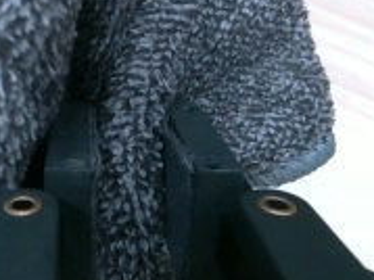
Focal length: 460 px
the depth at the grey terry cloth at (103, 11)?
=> 89 mm.
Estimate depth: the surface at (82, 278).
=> 77 mm.
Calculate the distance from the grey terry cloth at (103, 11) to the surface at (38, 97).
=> 23 mm.
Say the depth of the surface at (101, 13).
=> 89 mm.
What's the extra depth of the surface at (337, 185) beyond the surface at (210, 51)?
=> 98 mm.
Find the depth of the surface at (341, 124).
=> 213 mm.
